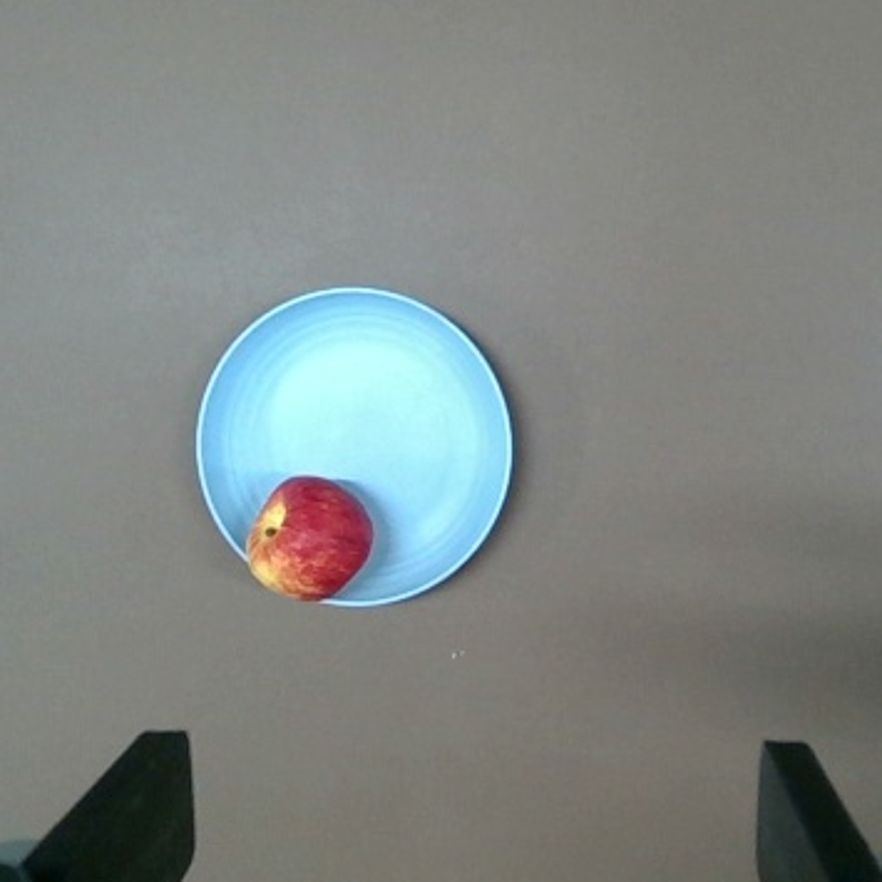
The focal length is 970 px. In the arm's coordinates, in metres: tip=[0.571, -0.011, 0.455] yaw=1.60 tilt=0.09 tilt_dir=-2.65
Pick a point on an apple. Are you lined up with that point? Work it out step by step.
Apple: at (311, 540)
Where the gripper would land: (551, 522)
Error right in the picture: about -0.139 m
Error up in the picture: about -0.003 m
Picture right, in the arm's axes = (cos(yaw), sin(yaw)) = (cos(1.60), sin(1.60)) = (-0.029, 1.000)
Picture up, in the arm's axes = (-sin(yaw), cos(yaw)) = (-1.000, -0.029)
Move = error right * picture right + error up * picture up = -0.139 * (-0.029, 1.000) + (-0.003) * (-1.000, -0.029) = (0.007, -0.139) m
Goal = tip + move = (0.571, -0.011) + (0.007, -0.139) = (0.578, -0.150) m
Distance to move = sqrt(0.007^2 + (-0.139)^2) = 0.139 m
Lined up (within 0.02 m)? 0.139 >= 0.02, so no
